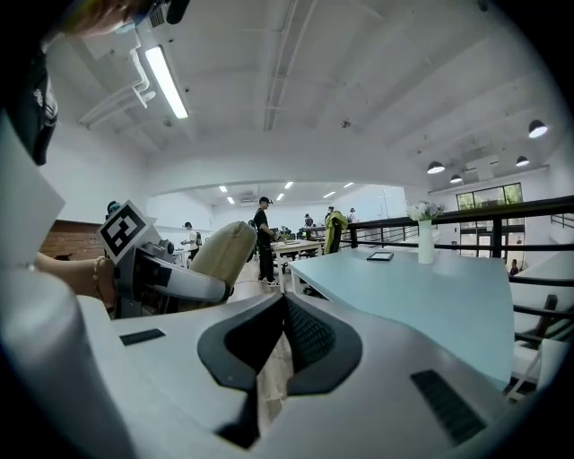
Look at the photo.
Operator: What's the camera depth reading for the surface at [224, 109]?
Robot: Approximately 2.28m.
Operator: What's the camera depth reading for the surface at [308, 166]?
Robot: Approximately 3.44m.
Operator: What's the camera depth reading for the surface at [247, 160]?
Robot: Approximately 3.08m.
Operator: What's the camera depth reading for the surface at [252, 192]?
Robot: Approximately 6.22m.
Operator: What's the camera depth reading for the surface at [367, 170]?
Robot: Approximately 3.90m.
